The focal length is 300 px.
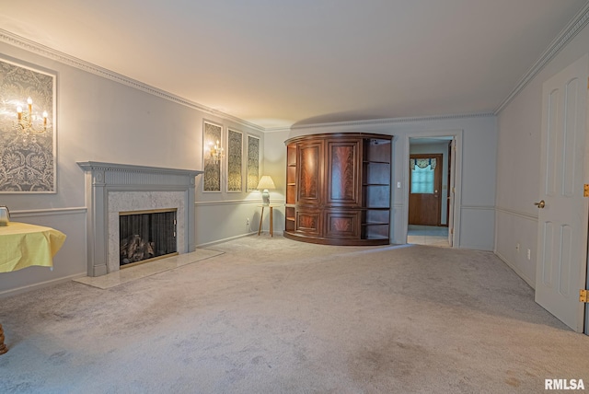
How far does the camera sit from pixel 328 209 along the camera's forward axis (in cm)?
592

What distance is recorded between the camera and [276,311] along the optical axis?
2.58 meters

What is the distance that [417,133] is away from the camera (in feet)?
19.4

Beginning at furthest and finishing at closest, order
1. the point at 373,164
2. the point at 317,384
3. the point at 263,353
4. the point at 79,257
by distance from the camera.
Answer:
the point at 373,164 > the point at 79,257 > the point at 263,353 > the point at 317,384

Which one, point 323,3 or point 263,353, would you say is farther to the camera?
point 323,3

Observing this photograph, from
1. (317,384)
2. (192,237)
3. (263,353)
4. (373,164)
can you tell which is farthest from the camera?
(373,164)

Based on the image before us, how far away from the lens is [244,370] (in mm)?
1732

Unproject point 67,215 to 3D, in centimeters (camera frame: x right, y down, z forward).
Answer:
(-255, 21, 334)

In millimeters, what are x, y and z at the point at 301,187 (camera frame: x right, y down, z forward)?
(146, -204, 6281)

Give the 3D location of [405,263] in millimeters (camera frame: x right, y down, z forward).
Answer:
(1626, 979, 4355)

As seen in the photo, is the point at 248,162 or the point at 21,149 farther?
the point at 248,162

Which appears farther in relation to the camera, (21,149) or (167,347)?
(21,149)

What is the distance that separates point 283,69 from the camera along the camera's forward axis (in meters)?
3.59

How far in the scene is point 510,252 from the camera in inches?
169

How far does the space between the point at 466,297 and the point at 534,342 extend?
91cm

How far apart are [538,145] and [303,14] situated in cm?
291

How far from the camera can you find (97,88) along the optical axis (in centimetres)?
362

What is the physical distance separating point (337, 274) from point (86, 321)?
2.60 m

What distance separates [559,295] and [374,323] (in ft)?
5.25

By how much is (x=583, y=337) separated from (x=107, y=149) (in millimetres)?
5023

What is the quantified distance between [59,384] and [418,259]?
444cm

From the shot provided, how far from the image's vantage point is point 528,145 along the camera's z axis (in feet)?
11.9

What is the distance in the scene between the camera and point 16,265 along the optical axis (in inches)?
76.4
